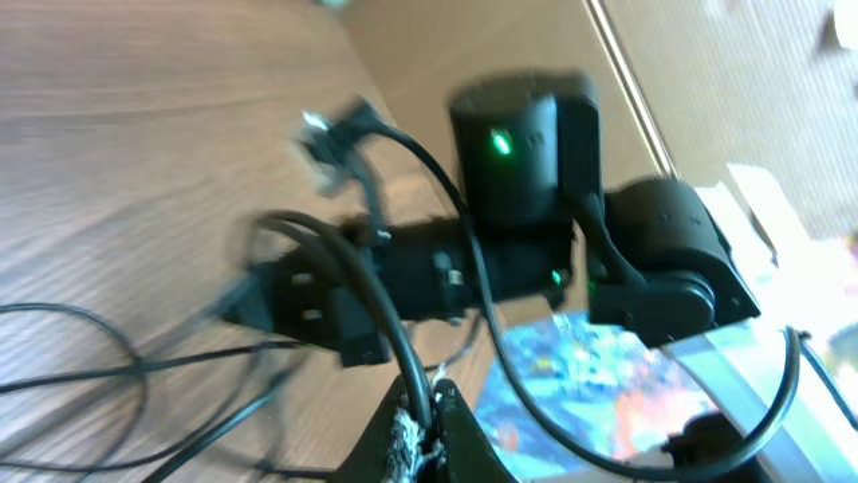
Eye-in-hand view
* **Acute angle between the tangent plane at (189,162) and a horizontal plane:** 0 degrees
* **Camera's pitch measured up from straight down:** 60 degrees
